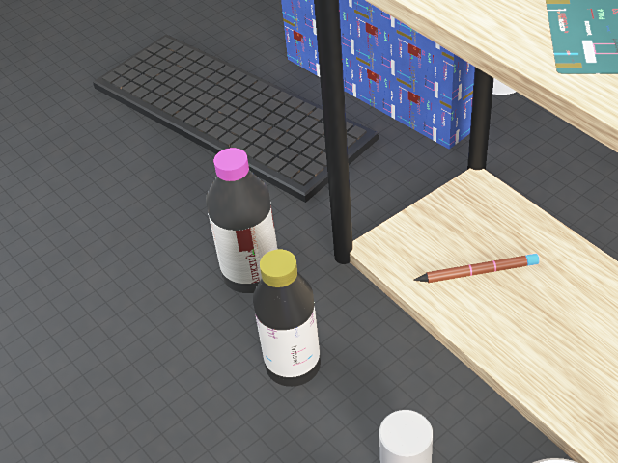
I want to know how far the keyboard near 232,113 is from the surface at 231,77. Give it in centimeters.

7 cm

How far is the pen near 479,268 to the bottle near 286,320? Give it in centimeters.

22 cm

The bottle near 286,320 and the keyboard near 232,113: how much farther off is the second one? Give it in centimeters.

33 cm

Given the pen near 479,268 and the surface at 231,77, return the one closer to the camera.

The pen near 479,268

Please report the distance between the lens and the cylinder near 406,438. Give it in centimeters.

70 cm

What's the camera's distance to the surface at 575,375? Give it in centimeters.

77 cm

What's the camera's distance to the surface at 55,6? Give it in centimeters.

129 cm

